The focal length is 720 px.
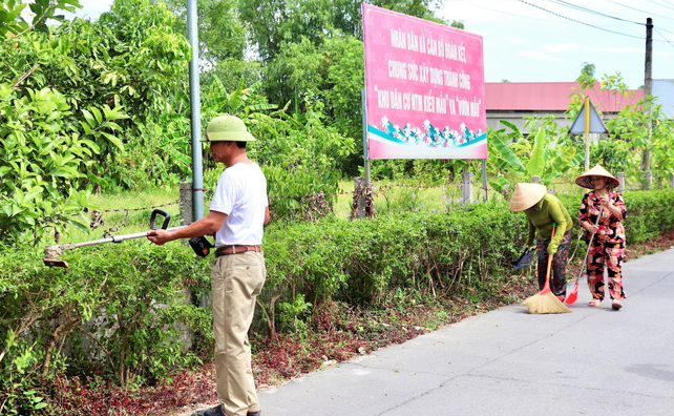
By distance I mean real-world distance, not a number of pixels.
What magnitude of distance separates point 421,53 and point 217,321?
656cm

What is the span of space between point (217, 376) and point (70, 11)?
295 centimetres

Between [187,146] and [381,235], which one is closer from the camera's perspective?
[381,235]

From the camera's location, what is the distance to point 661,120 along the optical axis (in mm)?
21407

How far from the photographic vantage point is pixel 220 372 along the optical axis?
15.5 feet

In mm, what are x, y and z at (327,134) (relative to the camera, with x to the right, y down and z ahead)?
(-243, -1778, 17556)

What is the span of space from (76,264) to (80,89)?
2.22 meters

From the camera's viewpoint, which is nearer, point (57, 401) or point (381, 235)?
point (57, 401)

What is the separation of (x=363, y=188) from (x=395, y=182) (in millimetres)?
8863

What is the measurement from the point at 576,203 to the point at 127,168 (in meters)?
8.71

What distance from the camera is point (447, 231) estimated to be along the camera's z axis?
840 cm

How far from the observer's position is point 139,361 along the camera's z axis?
509 cm

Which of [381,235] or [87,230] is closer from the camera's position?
[87,230]

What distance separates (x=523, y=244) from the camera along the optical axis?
1015 centimetres

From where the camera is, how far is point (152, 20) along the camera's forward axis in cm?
674

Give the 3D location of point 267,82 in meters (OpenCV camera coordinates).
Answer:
(-3.43, -6.16, 35.33)

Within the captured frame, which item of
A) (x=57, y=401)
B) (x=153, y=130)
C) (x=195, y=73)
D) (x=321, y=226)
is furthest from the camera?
(x=153, y=130)

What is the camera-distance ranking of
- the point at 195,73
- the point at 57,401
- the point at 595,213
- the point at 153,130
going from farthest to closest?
the point at 153,130
the point at 595,213
the point at 195,73
the point at 57,401

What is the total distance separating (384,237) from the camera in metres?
7.32

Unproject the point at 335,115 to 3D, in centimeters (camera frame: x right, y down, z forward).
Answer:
(-7, -435, 3374)

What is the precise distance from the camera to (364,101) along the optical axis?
30.2 feet

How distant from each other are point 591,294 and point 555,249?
182 cm

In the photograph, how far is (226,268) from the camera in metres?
4.68
